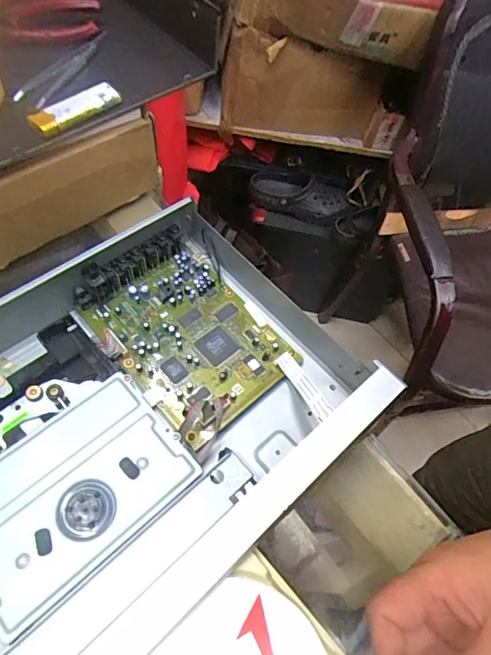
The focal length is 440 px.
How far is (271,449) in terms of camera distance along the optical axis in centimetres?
33.9

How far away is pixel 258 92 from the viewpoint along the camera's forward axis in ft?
3.390

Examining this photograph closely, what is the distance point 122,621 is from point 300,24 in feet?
3.269

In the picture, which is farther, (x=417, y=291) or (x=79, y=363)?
(x=417, y=291)

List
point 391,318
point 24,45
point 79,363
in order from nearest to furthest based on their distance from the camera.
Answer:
point 79,363 < point 24,45 < point 391,318

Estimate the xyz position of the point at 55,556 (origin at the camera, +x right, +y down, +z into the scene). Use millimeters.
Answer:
(-106, 128, 246)

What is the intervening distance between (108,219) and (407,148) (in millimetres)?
724

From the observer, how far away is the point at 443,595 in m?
0.243

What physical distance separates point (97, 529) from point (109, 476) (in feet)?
0.098

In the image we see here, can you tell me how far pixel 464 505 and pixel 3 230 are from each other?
74.4 cm

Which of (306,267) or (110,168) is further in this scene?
(306,267)

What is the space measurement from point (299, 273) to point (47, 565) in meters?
1.087

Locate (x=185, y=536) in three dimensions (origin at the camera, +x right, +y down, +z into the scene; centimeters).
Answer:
(-3.5, 12.1, 25.6)

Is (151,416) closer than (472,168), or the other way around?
(151,416)

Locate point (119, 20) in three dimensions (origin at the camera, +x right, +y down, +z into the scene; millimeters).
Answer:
(-141, -345, 495)

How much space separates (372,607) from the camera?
257mm

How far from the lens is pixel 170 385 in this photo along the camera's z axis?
1.152 feet

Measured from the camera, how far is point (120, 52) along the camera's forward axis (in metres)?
0.509

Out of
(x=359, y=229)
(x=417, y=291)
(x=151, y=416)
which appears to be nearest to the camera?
(x=151, y=416)

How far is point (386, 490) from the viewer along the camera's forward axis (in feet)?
1.163

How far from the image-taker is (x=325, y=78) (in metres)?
1.012

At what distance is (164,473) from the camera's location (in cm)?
27.4

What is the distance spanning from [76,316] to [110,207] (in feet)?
0.450
